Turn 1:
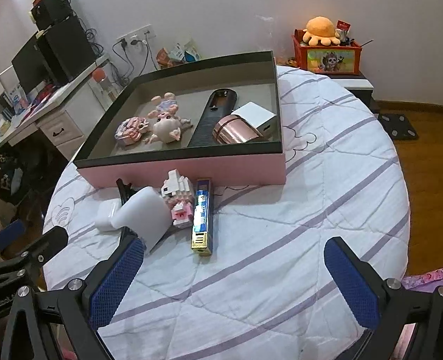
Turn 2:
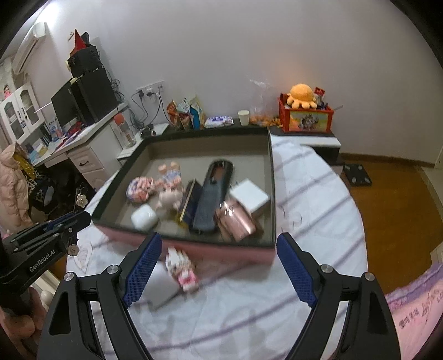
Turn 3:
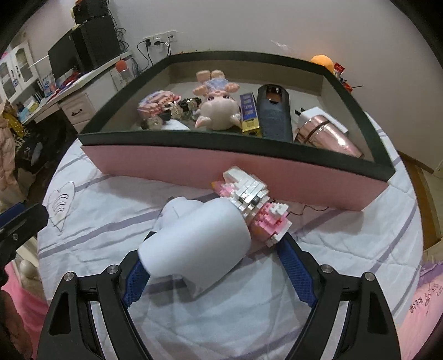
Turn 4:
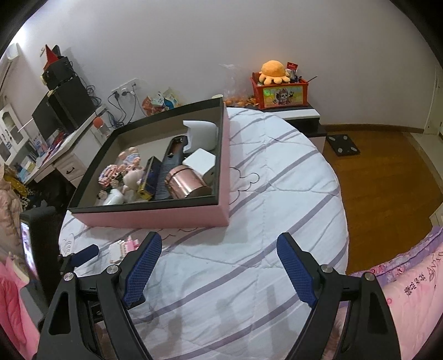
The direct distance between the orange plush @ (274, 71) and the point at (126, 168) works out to 94 cm.
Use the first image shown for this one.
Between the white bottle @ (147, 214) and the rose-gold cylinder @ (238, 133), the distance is 12 cm.
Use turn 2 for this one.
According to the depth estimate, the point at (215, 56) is 83 cm from the camera.
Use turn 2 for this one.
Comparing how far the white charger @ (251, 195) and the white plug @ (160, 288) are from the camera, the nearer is the white plug.
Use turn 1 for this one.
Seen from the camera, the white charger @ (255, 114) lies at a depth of 26 cm.
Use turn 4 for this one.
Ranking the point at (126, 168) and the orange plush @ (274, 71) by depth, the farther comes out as the orange plush @ (274, 71).
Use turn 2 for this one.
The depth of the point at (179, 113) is 104 cm.
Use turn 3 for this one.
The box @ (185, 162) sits 12 cm from the camera.
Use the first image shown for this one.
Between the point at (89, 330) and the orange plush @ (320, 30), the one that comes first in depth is the point at (89, 330).
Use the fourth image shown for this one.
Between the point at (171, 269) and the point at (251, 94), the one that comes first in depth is the point at (171, 269).
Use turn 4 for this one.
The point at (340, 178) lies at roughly 96 cm from the camera.
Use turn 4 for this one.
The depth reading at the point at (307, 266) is 7 cm.
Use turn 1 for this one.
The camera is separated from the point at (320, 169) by 22 cm.
